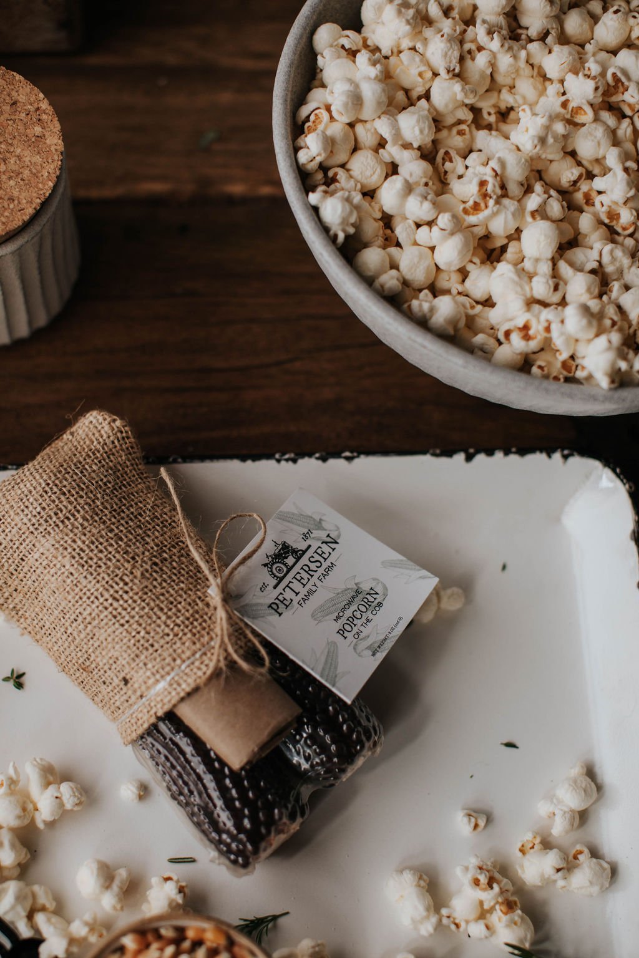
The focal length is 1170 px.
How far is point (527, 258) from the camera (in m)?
0.456
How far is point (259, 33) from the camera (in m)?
0.629
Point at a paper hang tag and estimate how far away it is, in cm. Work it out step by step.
Position in the image: (327, 592)
Opposite edges: (266, 534), (389, 650)
Size in the image = √((389 - 266)² + (650 - 534)²) = 169 px
Actual size ≈ 6.8 cm
Distance from the camera = focal length · actual size / size in the image = 1170 · 6.8 / 169 = 47.1 cm
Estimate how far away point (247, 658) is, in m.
0.463
